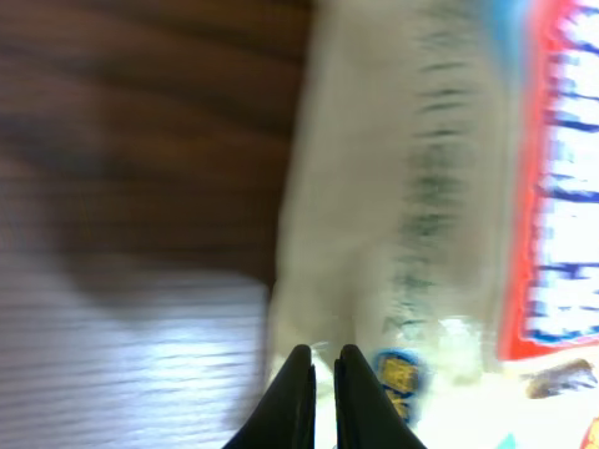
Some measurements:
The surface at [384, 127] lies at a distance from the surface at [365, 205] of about 0.8 inches.
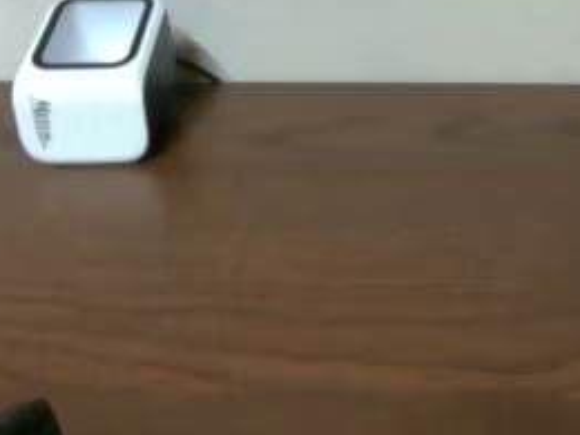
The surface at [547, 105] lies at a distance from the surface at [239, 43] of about 10.1 inches.
